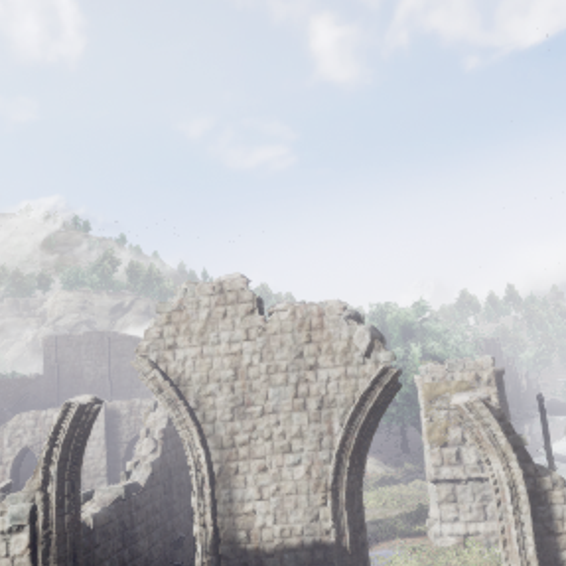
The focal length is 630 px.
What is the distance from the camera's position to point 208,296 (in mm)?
13322

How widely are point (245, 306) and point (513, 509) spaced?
6344 mm

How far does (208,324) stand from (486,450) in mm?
6000

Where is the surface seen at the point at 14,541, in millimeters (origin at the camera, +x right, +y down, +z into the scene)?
(-5346, 5210, 13527)

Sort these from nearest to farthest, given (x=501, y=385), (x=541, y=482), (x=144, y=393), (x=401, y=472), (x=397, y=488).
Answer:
(x=541, y=482) < (x=501, y=385) < (x=397, y=488) < (x=401, y=472) < (x=144, y=393)

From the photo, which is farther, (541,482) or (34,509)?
(34,509)

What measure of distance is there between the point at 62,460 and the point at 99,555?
426cm

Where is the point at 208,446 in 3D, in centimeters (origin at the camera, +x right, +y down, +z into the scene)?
(-144, 327, 1297)

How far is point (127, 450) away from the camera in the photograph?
1449 inches

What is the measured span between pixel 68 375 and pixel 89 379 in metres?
2.17

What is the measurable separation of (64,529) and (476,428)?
8.57m

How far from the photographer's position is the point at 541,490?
449 inches

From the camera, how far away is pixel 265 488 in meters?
12.6

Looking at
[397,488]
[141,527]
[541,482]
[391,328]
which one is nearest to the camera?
[541,482]

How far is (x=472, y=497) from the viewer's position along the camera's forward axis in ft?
70.3

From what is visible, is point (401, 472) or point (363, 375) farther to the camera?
point (401, 472)

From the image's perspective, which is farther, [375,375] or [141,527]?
[141,527]

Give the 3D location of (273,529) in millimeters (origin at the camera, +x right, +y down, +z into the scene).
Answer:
(-131, 4747, 12508)

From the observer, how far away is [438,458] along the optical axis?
71.8 feet

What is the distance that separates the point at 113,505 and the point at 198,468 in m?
5.77

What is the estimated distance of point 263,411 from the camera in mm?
12791

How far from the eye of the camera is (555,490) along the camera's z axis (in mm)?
11363

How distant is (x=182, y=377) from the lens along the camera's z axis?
1327cm
